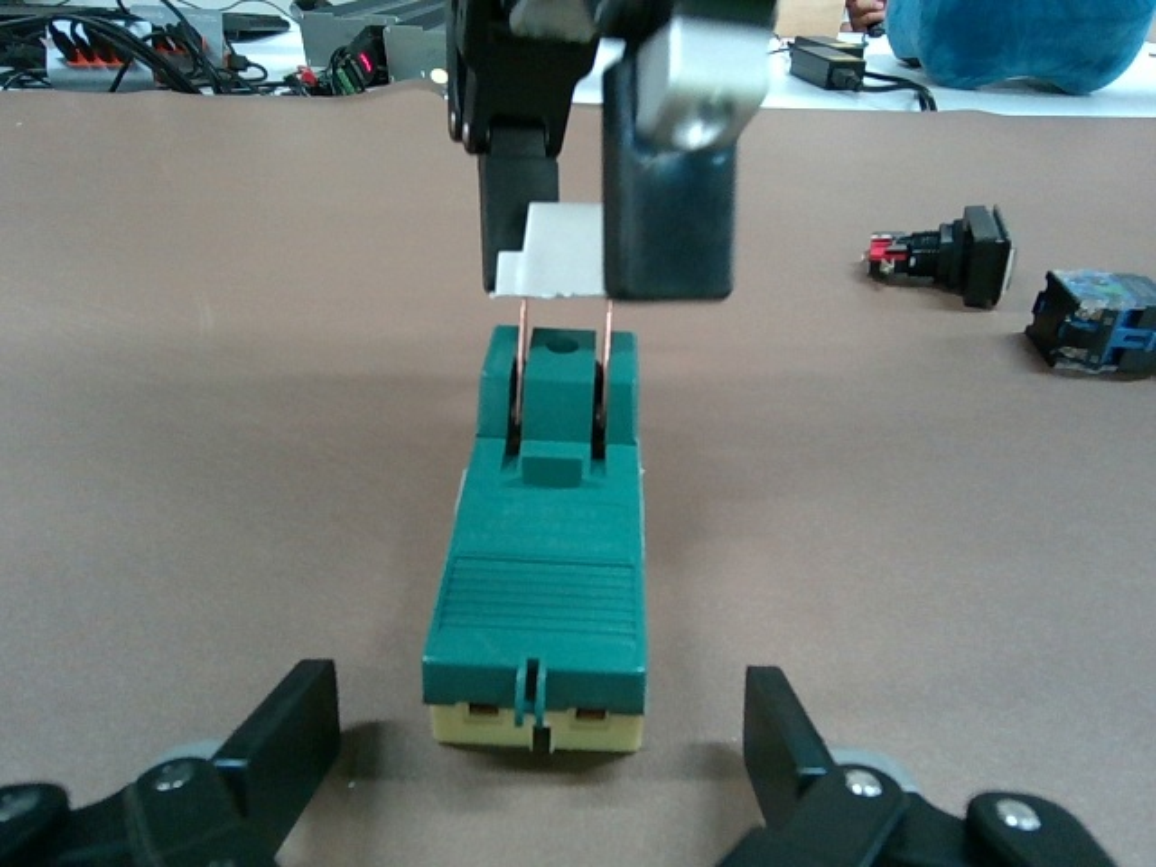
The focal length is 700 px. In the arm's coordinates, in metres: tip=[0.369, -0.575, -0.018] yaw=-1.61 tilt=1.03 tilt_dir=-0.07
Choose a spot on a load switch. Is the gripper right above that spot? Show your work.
Load switch: at (537, 578)
Spot straight below the gripper: (539, 705)
Offset right in the image ≈ 0.000 m
Offset up in the image ≈ 0.006 m
Image right, in the arm's axes = (cos(yaw), sin(yaw)) = (cos(-1.61), sin(-1.61)) = (-0.039, -0.999)
Image up, in the arm's axes = (-sin(yaw), cos(yaw)) = (0.999, -0.039)
Move = offset right × image right + offset up × image up = 0.000 × (-0.039, -0.999) + 0.006 × (0.999, -0.039) = (0.006, 0.000) m
Target = tip + move = (0.369, -0.575) + (0.006, 0.000) = (0.375, -0.575) m
Distance to move = √(0.006² + 0.000²) = 0.006 m
Lined up (within 0.02 m)? 0.006 < 0.02, so yes
